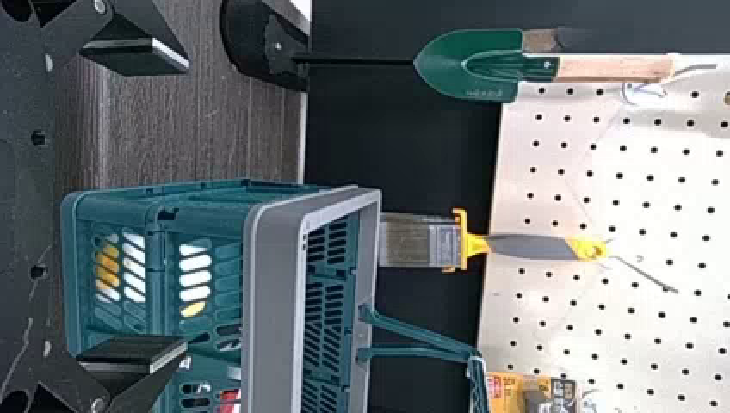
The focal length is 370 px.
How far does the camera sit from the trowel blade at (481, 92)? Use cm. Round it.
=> Depth: 34cm.
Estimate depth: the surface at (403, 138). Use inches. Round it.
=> I'd say 19in.
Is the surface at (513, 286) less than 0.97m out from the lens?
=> yes
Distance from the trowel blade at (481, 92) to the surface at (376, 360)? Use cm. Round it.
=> They're about 37cm apart.
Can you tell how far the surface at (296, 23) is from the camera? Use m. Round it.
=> It's roughly 0.49m from the lens.
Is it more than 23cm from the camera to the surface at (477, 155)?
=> yes
